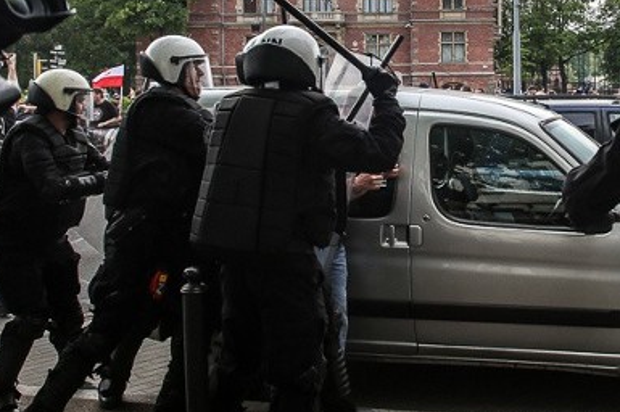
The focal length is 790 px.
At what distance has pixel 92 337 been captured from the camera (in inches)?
172

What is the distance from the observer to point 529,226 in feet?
14.8

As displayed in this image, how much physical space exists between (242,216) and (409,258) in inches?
61.0

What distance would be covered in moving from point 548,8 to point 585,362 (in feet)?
168

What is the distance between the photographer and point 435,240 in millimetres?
4649

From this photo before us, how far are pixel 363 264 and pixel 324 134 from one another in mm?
1573

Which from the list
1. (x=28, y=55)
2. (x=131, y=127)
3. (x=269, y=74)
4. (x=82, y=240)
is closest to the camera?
(x=269, y=74)

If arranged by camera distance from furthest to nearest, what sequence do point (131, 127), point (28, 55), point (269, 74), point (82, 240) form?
point (28, 55), point (82, 240), point (131, 127), point (269, 74)

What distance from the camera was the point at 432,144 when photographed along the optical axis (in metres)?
4.81

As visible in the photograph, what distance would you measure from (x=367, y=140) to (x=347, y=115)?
1187 millimetres

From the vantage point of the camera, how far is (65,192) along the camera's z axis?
4.77 m

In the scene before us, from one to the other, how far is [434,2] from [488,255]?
50.4 metres

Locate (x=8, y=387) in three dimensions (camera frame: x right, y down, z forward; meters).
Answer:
(-1.65, 0.99, 5.01)

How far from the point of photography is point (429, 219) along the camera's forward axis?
15.4ft

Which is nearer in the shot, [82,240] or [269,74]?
[269,74]

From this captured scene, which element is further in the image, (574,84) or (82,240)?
(574,84)

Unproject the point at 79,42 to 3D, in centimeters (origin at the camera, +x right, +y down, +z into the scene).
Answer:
(-1653, -1208, 6098)

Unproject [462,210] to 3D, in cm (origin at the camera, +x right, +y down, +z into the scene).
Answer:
(90, 3, 467)

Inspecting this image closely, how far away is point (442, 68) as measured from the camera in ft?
174

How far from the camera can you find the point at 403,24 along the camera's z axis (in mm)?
53306

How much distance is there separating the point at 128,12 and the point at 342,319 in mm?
50620

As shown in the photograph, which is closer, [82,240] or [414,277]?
[414,277]

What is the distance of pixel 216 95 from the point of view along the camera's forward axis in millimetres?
6054
